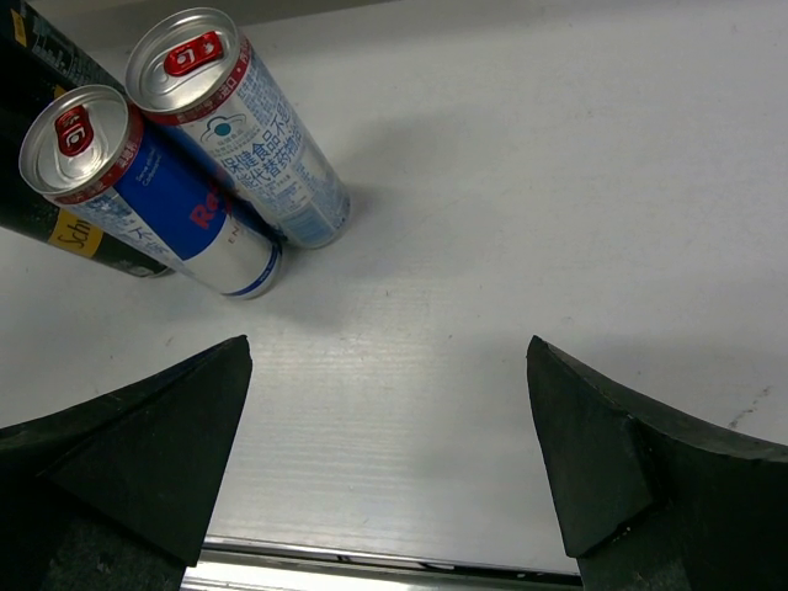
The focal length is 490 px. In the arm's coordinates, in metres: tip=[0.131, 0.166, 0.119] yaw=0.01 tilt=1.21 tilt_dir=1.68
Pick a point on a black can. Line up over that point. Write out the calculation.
Black can: at (44, 64)
Where the gripper would land: (452, 396)
Gap right in the image: about -0.179 m
Gap up in the image: about 0.152 m
Image right, in the arm's axes = (cos(yaw), sin(yaw)) = (cos(0.01), sin(0.01)) = (1.000, 0.010)
Image up, in the arm's axes = (-sin(yaw), cos(yaw)) = (-0.010, 1.000)
Move = gap right * image right + gap up * image up = -0.179 * (1.000, 0.010) + 0.152 * (-0.010, 1.000) = (-0.181, 0.150) m
Goal = tip + move = (0.131, 0.166) + (-0.181, 0.150) = (-0.050, 0.316) m
Distance to move = sqrt((-0.181)^2 + 0.150^2) = 0.235 m
Lined up already (within 0.02 m)? 0.235 >= 0.02, so no
